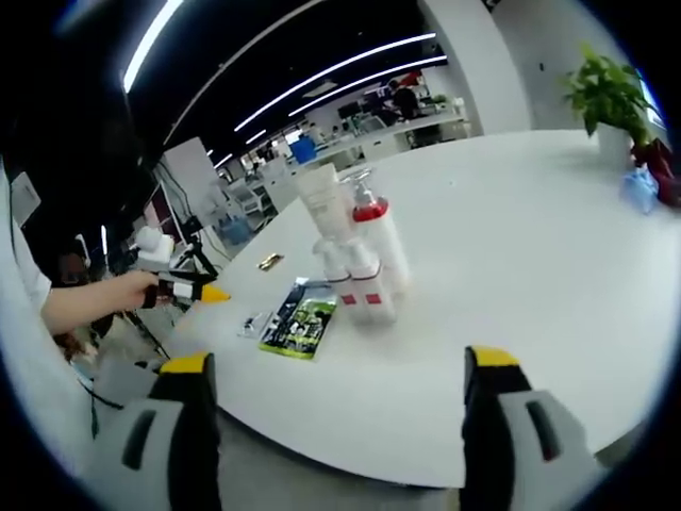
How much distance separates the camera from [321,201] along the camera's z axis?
0.25 m

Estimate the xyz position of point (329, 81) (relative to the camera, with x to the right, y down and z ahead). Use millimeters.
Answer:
(-238, -4308, 4353)

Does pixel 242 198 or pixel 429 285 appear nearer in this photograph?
pixel 429 285

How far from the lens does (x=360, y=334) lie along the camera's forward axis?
26.3 cm

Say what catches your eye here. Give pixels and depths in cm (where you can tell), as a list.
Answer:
- flat green-and-black pouch (301, 319): 32.3 cm
- potted plant (609, 101)

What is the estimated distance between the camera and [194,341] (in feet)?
1.32

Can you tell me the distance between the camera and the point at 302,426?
181 mm

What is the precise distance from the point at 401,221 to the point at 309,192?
25.6 centimetres

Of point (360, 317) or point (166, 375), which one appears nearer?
point (166, 375)

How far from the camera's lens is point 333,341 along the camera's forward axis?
270 millimetres

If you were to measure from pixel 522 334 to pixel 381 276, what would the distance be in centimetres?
16.9

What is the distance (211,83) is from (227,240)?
8.671 ft

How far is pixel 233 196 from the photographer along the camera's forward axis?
346.2 cm

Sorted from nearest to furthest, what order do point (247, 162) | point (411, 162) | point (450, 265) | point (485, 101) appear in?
point (450, 265) < point (411, 162) < point (485, 101) < point (247, 162)

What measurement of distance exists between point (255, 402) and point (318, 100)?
610.4 centimetres

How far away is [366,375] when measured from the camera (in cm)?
21.2

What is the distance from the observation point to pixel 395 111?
11.439 feet

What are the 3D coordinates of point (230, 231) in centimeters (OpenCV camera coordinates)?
(-178.9, -36.7, 336.6)
